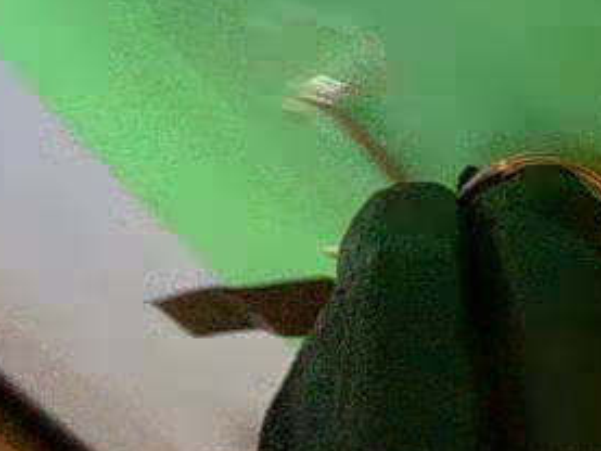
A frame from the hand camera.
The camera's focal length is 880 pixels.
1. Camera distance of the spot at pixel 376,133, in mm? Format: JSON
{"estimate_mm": 113}
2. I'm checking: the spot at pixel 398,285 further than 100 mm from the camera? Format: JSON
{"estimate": false}
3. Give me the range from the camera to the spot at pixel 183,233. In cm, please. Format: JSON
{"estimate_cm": 19.5}
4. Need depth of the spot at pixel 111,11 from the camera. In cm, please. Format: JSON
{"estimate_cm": 13.5}
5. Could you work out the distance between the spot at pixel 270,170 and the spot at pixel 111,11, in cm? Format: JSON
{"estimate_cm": 3.5}
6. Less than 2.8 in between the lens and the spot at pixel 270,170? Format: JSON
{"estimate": false}
